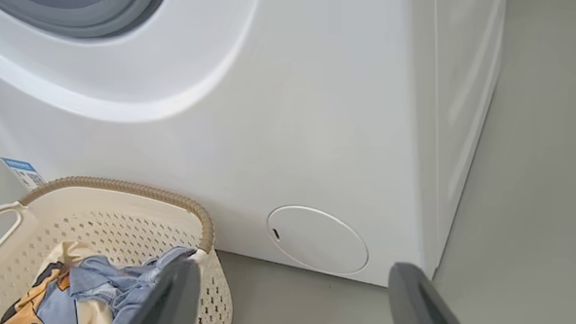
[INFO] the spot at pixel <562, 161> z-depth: 553 millimetres
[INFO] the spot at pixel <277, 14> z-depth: 298 millimetres
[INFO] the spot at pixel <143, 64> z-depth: 410 millimetres
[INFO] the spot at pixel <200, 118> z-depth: 399 millimetres
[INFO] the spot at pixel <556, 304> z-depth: 426 millimetres
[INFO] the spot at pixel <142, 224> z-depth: 531 millimetres
